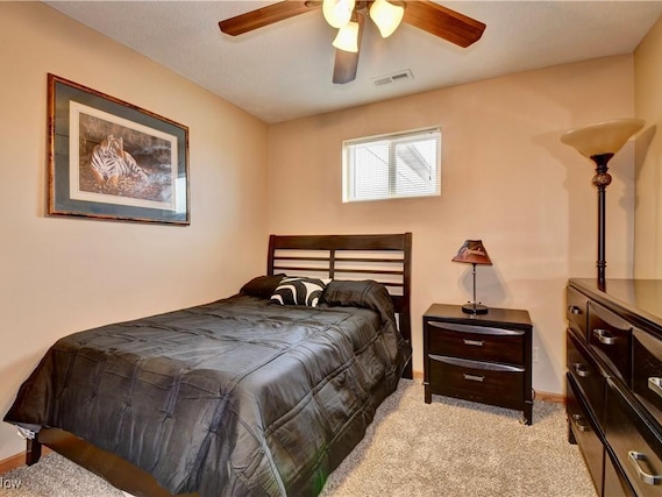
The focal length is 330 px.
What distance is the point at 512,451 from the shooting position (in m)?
1.91

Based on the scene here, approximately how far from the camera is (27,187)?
1.84 meters

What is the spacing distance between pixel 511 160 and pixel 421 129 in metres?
0.80

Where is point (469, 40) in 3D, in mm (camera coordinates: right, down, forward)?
(683, -1027, 1641)

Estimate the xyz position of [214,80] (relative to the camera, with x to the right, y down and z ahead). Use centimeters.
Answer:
(-99, -142, 281)

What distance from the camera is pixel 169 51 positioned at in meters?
2.39

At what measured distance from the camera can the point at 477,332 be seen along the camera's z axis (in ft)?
7.57

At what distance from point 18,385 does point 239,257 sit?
189 cm

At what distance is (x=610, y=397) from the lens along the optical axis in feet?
4.15

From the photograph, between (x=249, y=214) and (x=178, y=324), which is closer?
(x=178, y=324)

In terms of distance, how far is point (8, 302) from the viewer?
1.76 m

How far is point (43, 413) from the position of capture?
1.70 meters

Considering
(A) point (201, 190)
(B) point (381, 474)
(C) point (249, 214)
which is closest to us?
(B) point (381, 474)

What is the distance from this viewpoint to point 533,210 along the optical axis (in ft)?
8.55

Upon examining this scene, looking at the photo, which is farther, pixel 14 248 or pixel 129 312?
pixel 129 312

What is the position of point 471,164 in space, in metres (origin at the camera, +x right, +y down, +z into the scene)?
(1.19, -0.71, 2.82)

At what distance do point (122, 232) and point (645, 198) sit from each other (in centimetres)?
350

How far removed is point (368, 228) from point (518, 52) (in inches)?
70.1

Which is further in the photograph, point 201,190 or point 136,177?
point 201,190

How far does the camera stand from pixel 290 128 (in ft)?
12.0

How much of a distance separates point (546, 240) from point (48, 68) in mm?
3507

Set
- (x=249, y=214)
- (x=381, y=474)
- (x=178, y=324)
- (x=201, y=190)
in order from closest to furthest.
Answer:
(x=381, y=474) < (x=178, y=324) < (x=201, y=190) < (x=249, y=214)

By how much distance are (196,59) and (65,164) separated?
1.19 metres
